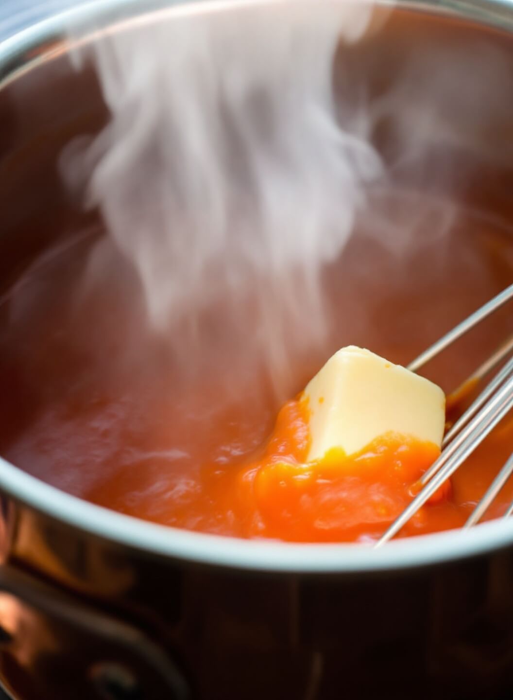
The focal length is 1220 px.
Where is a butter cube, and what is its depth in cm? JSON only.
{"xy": [370, 403], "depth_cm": 34.1}
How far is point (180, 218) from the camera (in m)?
0.438
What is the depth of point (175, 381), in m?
0.383
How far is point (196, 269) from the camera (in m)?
0.424
